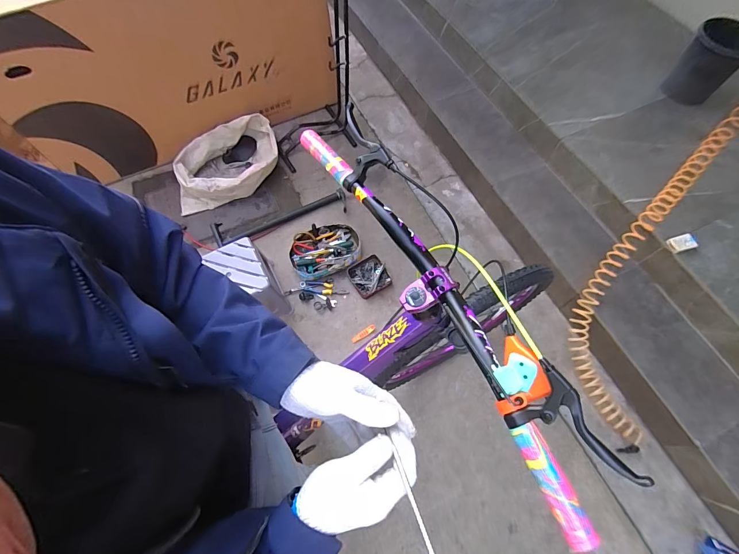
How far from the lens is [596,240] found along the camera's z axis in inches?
56.46

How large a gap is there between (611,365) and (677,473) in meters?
0.41

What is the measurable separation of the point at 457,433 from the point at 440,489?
0.20m

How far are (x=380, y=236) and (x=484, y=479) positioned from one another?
39.73 inches

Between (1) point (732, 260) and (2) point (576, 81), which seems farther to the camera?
(2) point (576, 81)

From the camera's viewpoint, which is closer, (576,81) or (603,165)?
(603,165)

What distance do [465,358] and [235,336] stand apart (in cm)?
114.0

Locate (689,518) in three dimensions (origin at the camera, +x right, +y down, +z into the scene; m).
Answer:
(1.037, 0.782, 1.149)

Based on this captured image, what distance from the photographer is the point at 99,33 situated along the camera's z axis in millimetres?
1304

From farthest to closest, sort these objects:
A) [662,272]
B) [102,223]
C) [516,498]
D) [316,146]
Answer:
[662,272]
[516,498]
[316,146]
[102,223]

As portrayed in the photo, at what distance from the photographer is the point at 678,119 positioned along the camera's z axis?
149.6 cm

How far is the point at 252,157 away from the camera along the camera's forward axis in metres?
1.77

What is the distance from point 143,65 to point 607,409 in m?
2.23

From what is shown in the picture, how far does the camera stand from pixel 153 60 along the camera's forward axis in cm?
144.2

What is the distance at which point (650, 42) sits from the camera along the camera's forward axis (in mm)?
1606

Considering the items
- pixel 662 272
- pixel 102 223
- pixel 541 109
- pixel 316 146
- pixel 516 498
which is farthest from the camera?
pixel 541 109

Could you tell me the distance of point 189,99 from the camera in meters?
1.62

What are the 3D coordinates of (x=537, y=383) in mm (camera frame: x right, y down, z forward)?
(202, 128, 427)

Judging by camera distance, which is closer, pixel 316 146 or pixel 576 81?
pixel 316 146

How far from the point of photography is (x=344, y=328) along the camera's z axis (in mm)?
1496

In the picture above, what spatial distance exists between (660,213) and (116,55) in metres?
2.11

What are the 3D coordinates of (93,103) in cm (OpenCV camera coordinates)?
(-115.5, -72.5, 148.4)

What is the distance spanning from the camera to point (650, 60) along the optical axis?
1.58 metres
